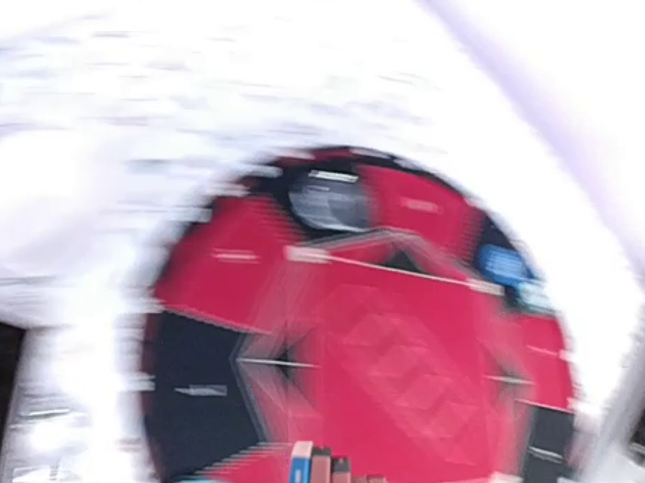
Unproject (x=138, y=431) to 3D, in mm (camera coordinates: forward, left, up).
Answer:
(306, 132, -134)

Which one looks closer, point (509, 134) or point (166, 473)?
point (166, 473)

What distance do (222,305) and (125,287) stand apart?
7.9cm

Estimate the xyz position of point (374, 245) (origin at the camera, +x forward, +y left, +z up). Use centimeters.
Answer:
(46.2, -5.0, -0.3)

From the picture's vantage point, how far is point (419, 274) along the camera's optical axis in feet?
1.54

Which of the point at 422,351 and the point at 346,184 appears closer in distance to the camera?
the point at 422,351

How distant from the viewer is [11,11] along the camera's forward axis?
0.38 metres

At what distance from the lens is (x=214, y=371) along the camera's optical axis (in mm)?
349

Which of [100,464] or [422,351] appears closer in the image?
[100,464]

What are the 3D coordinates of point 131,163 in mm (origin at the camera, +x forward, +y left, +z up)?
(399, 169, 70)

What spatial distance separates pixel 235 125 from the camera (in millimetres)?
462

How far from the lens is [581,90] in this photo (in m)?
0.64

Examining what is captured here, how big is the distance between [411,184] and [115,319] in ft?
1.10

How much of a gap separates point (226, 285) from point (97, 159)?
0.16m

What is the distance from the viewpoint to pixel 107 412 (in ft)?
1.00

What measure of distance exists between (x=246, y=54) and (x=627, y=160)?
56.8 centimetres

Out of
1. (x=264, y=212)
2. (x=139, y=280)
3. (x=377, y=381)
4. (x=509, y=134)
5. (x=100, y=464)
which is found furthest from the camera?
(x=509, y=134)

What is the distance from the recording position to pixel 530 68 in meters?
0.68

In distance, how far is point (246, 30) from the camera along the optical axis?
1.746 feet

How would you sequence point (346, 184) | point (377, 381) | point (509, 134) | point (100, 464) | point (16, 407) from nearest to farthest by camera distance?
point (16, 407) → point (100, 464) → point (377, 381) → point (346, 184) → point (509, 134)

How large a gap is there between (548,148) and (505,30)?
204 mm

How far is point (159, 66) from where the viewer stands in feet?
1.50

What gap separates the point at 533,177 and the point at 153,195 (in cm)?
50.8
